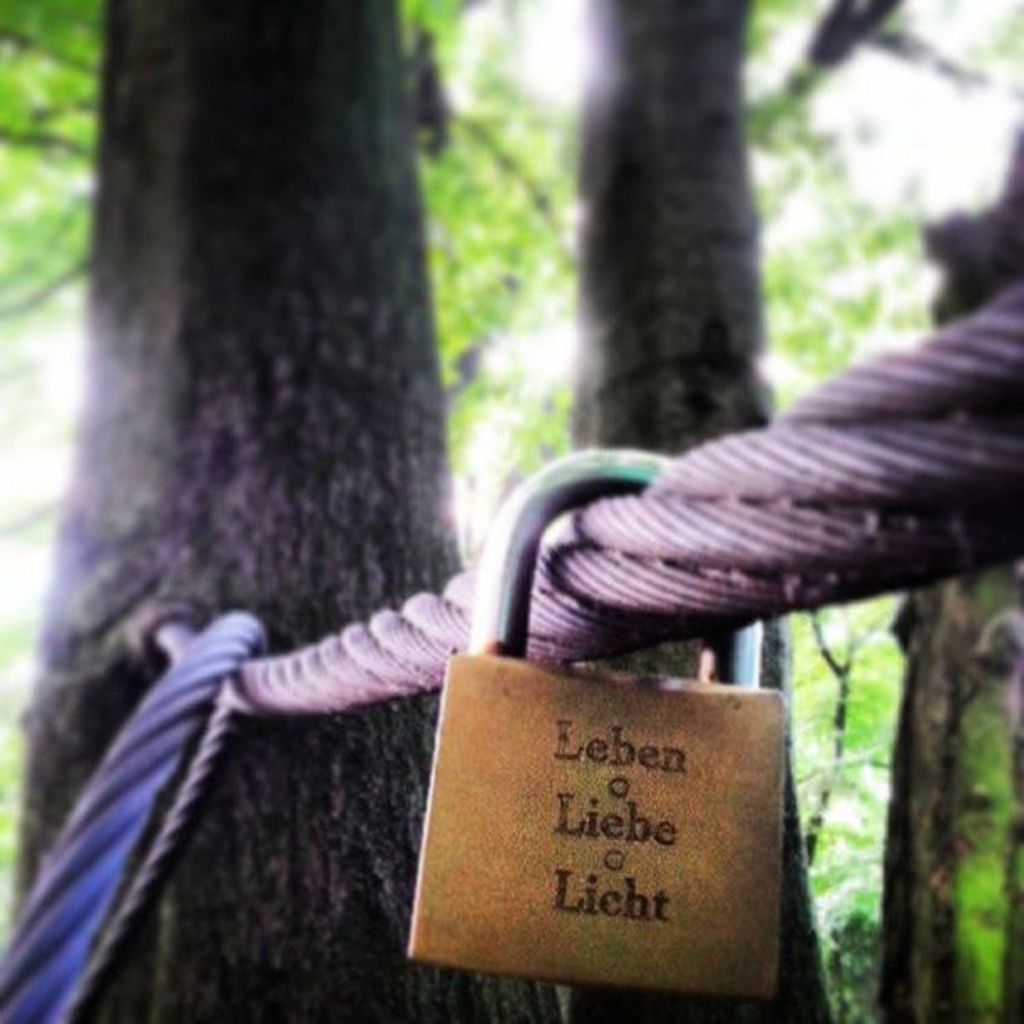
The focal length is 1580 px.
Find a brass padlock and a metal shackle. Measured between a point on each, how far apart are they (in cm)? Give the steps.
Brass padlock: pixel (599, 798), depth ~ 21.7 cm
Metal shackle: pixel (524, 546), depth ~ 22.3 cm
Difference in the image plane ~ 3.6 cm
Depth difference = 22.3 - 21.7 = 0.6 cm
Distance = sqrt(difference in the image plane**2 + depth difference**2) = sqrt(3.6**2 + 0.6**2) = 3.6 cm
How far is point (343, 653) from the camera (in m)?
0.27
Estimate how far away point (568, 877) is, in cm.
21.4
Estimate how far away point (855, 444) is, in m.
0.17
